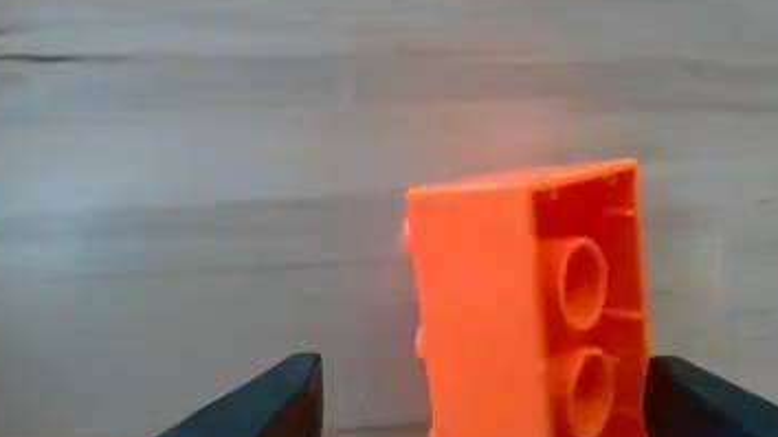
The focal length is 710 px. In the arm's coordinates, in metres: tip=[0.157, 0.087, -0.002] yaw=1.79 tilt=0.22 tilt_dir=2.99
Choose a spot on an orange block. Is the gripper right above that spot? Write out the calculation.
Orange block: at (526, 236)
Where the gripper would land: (496, 392)
Gap right in the picture ≈ 0.001 m
Gap up in the picture ≈ 0.025 m
Picture right, in the arm's axes = (cos(yaw), sin(yaw)) = (cos(1.79), sin(1.79)) = (-0.217, 0.976)
Picture up, in the arm's axes = (-sin(yaw), cos(yaw)) = (-0.976, -0.217)
Move = gap right · picture right + gap up · picture up = 0.001 · (-0.217, 0.976) + 0.025 · (-0.976, -0.217) = (-0.025, -0.004) m
Target = tip + move = (0.157, 0.087) + (-0.025, -0.004) = (0.132, 0.083) m
Distance to move = √((-0.025)² + (-0.004)²) = 0.025 m
Lined up (within 0.02 m)? 0.025 ≥ 0.02, so no
